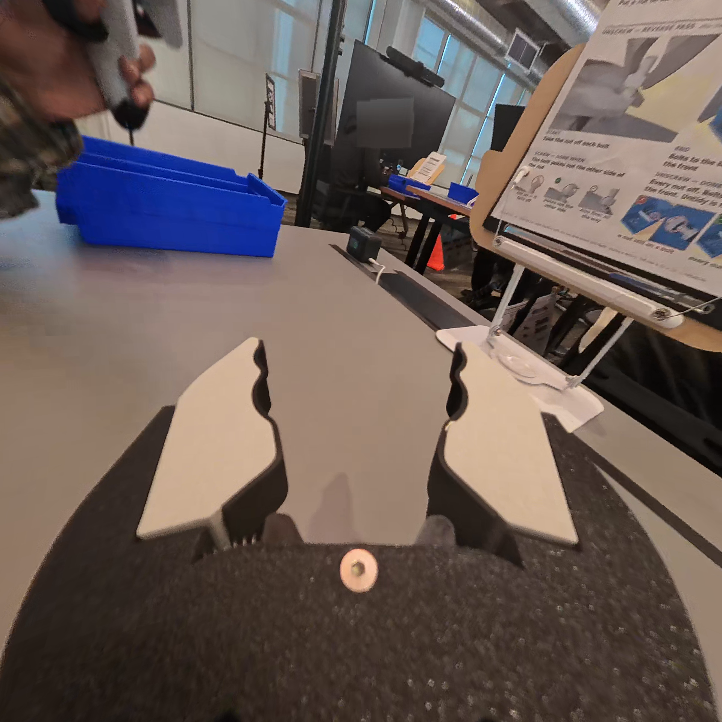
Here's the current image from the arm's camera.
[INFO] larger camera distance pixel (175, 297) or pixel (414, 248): pixel (414, 248)
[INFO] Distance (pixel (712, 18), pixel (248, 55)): 538.8 cm
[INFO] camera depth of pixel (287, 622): 4.3 cm
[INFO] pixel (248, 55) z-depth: 387.3 cm
